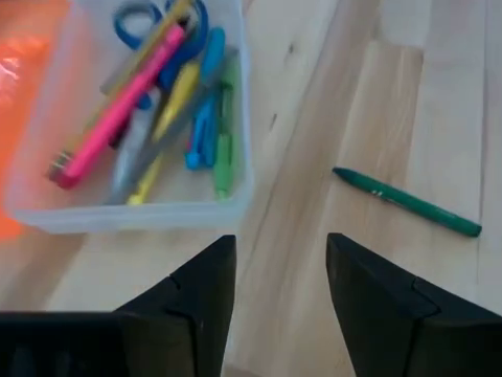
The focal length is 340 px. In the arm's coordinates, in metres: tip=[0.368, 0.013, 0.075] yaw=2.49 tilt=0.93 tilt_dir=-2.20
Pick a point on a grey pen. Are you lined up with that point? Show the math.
Grey pen: pixel (206, 88)
Where the gripper would land if it went straight down: (276, 313)
Error right in the picture ≈ -0.044 m
Error up in the picture ≈ 0.140 m
Picture right, in the arm's axes = (cos(yaw), sin(yaw)) = (cos(2.49), sin(2.49)) = (-0.795, 0.606)
Picture up, in the arm's axes = (-sin(yaw), cos(yaw)) = (-0.606, -0.795)
Move = error right × picture right + error up × picture up = -0.044 × (-0.795, 0.606) + 0.140 × (-0.606, -0.795) = (-0.050, -0.138) m
Target = tip + move = (0.368, 0.013) + (-0.050, -0.138) = (0.318, -0.125) m
Distance to move = √((-0.050)² + (-0.138)²) = 0.147 m
Lined up (within 0.02 m)? 0.147 ≥ 0.02, so no
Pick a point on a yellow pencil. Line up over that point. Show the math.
Yellow pencil: pixel (188, 76)
Where the gripper would land if it went straight down: (276, 313)
Error right in the picture ≈ -0.060 m
Error up in the picture ≈ 0.162 m
Picture right, in the arm's axes = (cos(yaw), sin(yaw)) = (cos(2.49), sin(2.49)) = (-0.795, 0.606)
Picture up, in the arm's axes = (-sin(yaw), cos(yaw)) = (-0.606, -0.795)
Move = error right × picture right + error up × picture up = -0.060 × (-0.795, 0.606) + 0.162 × (-0.606, -0.795) = (-0.050, -0.165) m
Target = tip + move = (0.368, 0.013) + (-0.050, -0.165) = (0.318, -0.152) m
Distance to move = √((-0.050)² + (-0.165)²) = 0.172 m
Lined up before moving (within 0.02 m)? 0.172 ≥ 0.02, so no
